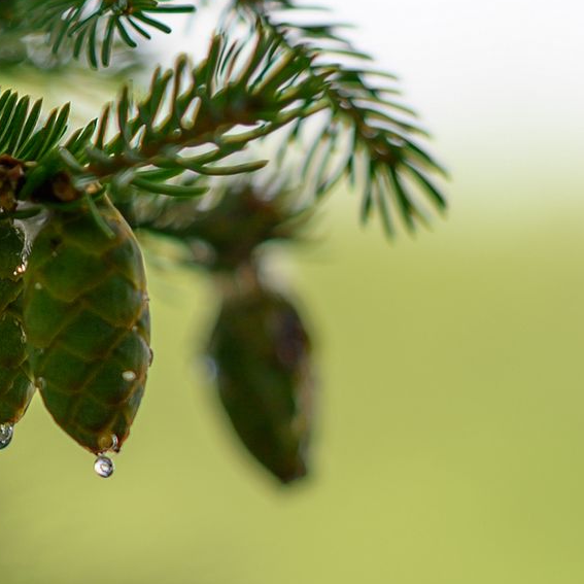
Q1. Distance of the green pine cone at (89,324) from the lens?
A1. approx. 24.3 cm

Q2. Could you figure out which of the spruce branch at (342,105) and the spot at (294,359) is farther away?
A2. the spot at (294,359)

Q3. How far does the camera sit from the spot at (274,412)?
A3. approx. 34.4 cm

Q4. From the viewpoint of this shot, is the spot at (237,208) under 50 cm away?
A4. yes

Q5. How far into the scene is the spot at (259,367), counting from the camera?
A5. approx. 35.1 cm

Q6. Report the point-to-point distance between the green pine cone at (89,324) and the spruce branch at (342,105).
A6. approx. 8.3 cm

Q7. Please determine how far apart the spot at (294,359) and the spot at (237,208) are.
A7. approx. 4.3 cm

